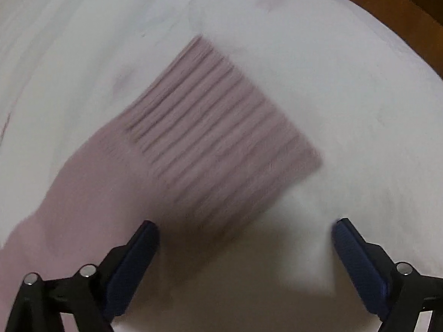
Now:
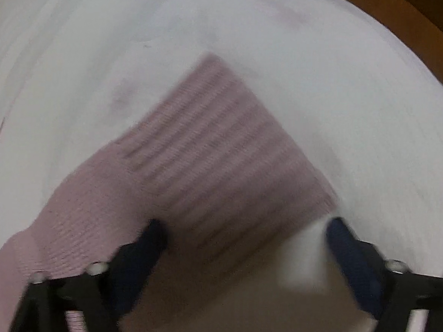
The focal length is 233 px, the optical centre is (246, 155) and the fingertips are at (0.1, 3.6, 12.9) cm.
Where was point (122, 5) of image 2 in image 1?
[121, 1]
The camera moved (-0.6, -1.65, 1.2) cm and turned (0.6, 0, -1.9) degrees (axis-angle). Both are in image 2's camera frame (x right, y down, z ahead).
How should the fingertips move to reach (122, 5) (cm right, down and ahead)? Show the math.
In image 1: (121, 1)
Lens distortion: too large to triangulate
Depth ≈ 13.7 cm
Right of the camera ≈ -9.8 cm
Down from the camera ≈ -11.9 cm
From the fingertips = (right, down, depth) - fingertips = (-9.8, -11.9, 13.7) - (0.1, 3.6, 12.9) = (-9.9, -15.5, 0.8) cm
Is that point where the fingertips would close? no
